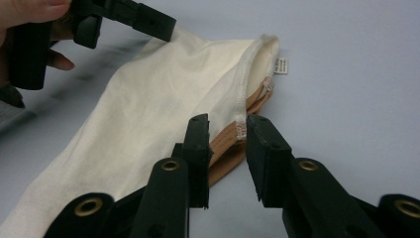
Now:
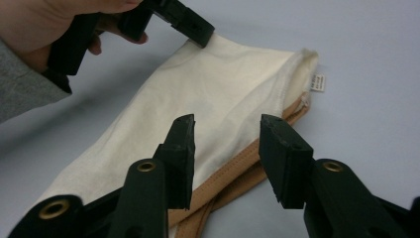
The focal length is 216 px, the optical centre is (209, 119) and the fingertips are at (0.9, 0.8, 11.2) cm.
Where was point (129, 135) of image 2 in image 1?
[96, 140]
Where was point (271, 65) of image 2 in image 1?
[236, 55]
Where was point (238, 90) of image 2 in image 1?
[205, 83]
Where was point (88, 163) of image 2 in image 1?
[56, 174]
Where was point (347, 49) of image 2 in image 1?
[306, 30]
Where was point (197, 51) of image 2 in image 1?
[160, 47]
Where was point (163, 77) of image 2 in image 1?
[128, 77]
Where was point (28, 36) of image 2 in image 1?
out of view
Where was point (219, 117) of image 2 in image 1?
[188, 111]
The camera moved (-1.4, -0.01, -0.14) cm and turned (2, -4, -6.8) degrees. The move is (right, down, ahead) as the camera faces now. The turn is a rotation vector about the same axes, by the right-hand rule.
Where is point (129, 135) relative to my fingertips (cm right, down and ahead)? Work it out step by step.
In image 1: (96, 140)
Lens distortion: small
Corrected for the turn = (96, 140) rotated by (-2, 4, 6.8) degrees = (112, 135)
Disparity in x = 112 - 129 = -17 px
Pixels from centre = 112 - 209 = -97 px
Depth = (focal length × move right - pixels from centre × move ahead) / disparity = (216 × (-1.4) - (-97) × (-0.14)) / (-17) = (-302.4 - 13.58) / (-17) = -315.98 / (-17) = 18.6 cm
Right of the camera = (x - centre x) × depth / focal length = (129 - 209) × 18.6 / 216 = -6.9 cm
Down from the camera = (y - centre y) × depth / focal length = (135 - 119) × 18.6 / 216 = 1.4 cm
Offset = (right, down, depth) - fingertips = (-6.9, 1.4, 18.6) - (0.9, 0.8, 11.2) = (-7.8, 0.6, 7.4) cm
Between the fingers? no
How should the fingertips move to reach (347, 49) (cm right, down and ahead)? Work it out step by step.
In image 1: (306, 30)
Lens distortion: small
Corrected for the turn = (306, 30) rotated by (-2, 4, 6.8) degrees = (333, 49)
Disparity in x = 333 - 347 = -14 px
Pixels from centre = 333 - 209 = 124 px
Depth = (focal length × move right - pixels from centre × move ahead) / disparity = (216 × (-1.4) - 124 × (-0.14)) / (-14) = (-302.4 - (-17.36)) / (-14) = -285.04 / (-14) = 20.4 cm
Right of the camera ≈ 13.2 cm
Down from the camera ≈ -6.7 cm
Offset = (right, down, depth) - fingertips = (13.2, -6.7, 20.4) - (0.9, 0.8, 11.2) = (12.3, -7.5, 9.2) cm
Between the fingers? no
